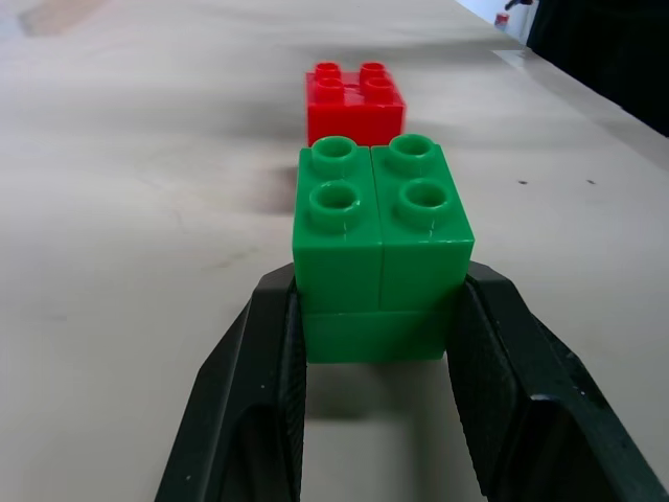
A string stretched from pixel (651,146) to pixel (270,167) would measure 17.8 cm.
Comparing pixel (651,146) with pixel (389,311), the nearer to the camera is pixel (389,311).
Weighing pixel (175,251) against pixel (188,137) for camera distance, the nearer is pixel (175,251).
